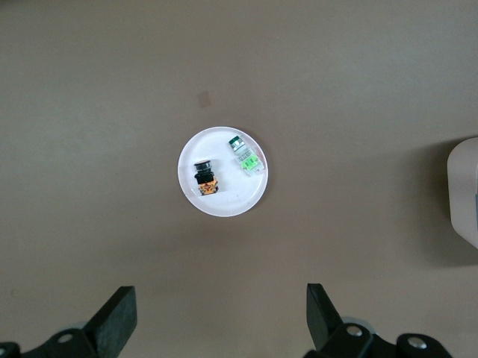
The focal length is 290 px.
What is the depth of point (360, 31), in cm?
51.7
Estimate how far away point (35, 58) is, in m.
0.598
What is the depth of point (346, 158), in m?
0.561
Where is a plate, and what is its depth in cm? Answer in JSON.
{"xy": [241, 190], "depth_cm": 59.6}
